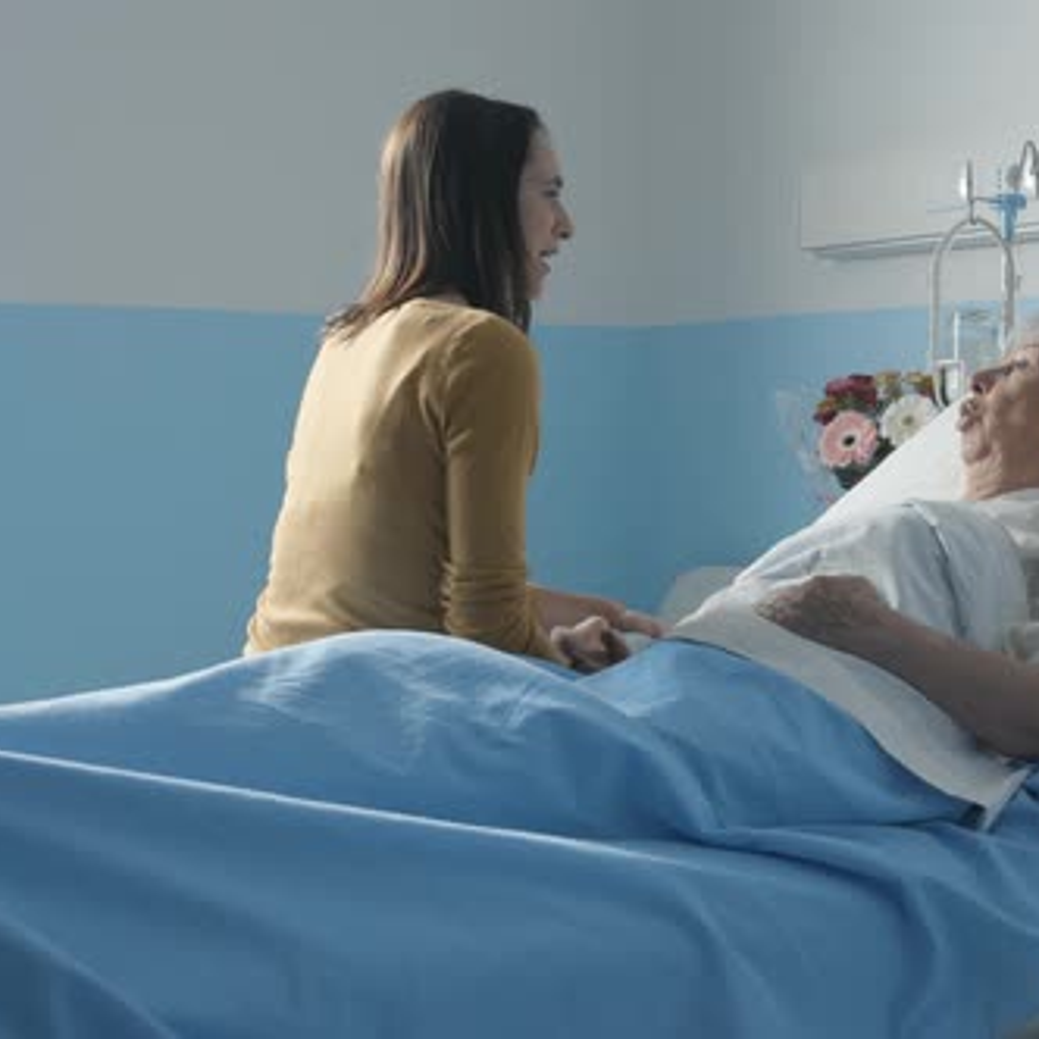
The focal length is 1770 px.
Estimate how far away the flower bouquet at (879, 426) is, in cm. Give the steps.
Edges: (821, 470), (931, 376)
Actual span ~ 21.9 cm
Span in the image = sqrt((931 - 821)**2 + (470 - 376)**2) = 145 px
Depth = focal length * actual span / span in the image = 1770 * 21.9 / 145 = 267.3 cm
